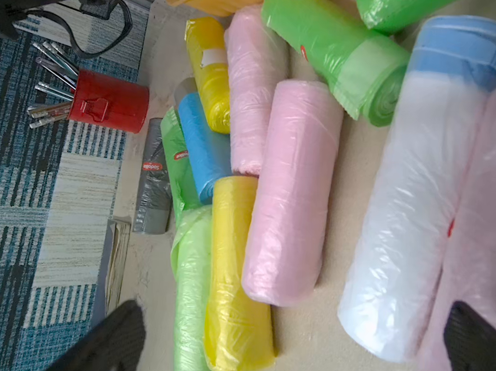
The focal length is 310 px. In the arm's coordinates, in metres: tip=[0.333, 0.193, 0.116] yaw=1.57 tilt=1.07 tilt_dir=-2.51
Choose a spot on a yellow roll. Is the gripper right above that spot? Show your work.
Yellow roll: pixel (239, 342)
Where the gripper would land: (403, 301)
Gap right in the picture ~ -0.132 m
Gap up in the picture ~ -0.037 m
Picture right, in the arm's axes = (cos(yaw), sin(yaw)) = (cos(1.57), sin(1.57)) = (0.001, 1.000)
Picture up, in the arm's axes = (-sin(yaw), cos(yaw)) = (-1.000, 0.001)
Move = gap right * picture right + gap up * picture up = -0.132 * (0.001, 1.000) + (-0.037) * (-1.000, 0.001) = (0.037, -0.132) m
Target = tip + move = (0.333, 0.193) + (0.037, -0.132) = (0.370, 0.061) m
Distance to move = sqrt(0.037**2 + (-0.132)**2) = 0.137 m
Lined up (within 0.02 m)? 0.137 >= 0.02, so no
